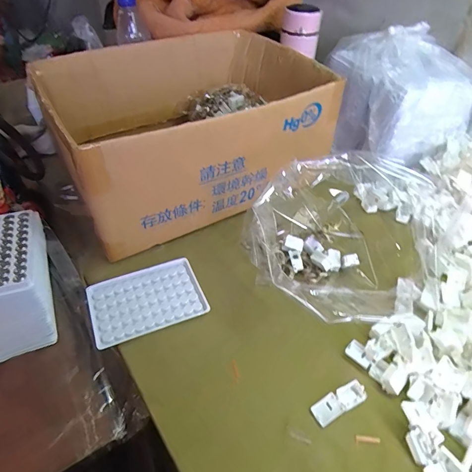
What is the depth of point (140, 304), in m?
0.444
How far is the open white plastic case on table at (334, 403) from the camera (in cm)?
36.2
